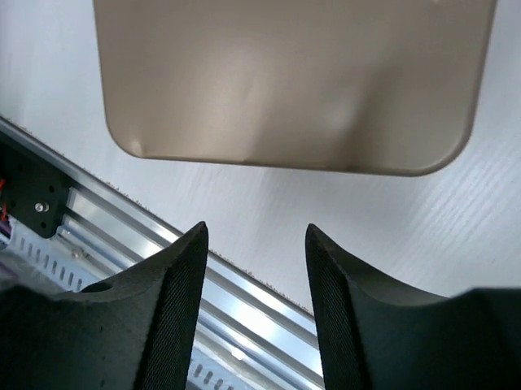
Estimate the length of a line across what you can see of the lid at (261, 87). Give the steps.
Actual size ≈ 17.9 cm
Endpoints: (103, 87), (478, 87)
Apparent size = 478 - 103 = 375 px
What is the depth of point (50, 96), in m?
0.273
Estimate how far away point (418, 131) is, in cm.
13.0
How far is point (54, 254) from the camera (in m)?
0.316
